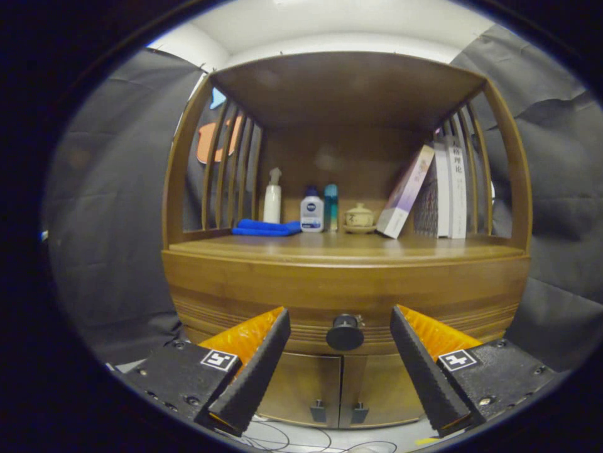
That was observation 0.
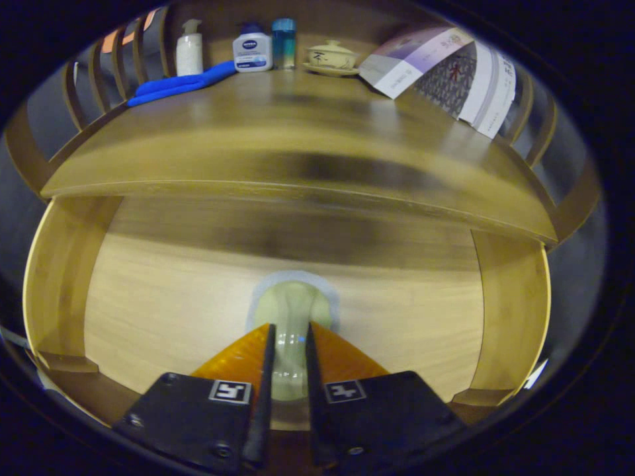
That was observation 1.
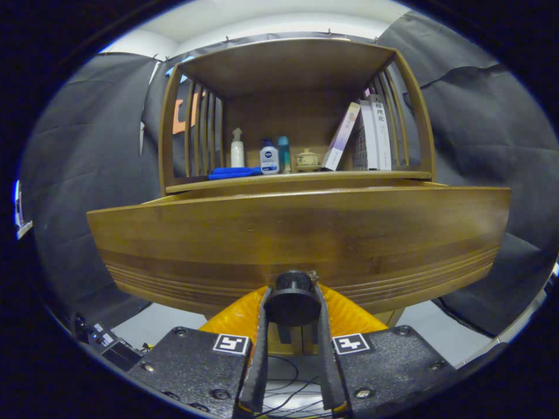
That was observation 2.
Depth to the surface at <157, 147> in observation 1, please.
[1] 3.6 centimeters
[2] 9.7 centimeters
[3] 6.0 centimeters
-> [2] 9.7 centimeters
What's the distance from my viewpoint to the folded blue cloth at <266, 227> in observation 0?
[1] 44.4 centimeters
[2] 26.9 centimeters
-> [1] 44.4 centimeters
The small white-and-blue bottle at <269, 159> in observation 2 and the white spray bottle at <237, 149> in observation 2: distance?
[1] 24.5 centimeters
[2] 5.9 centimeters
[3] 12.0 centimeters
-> [3] 12.0 centimeters
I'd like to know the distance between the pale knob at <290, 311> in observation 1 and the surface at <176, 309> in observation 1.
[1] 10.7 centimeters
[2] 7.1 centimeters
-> [1] 10.7 centimeters
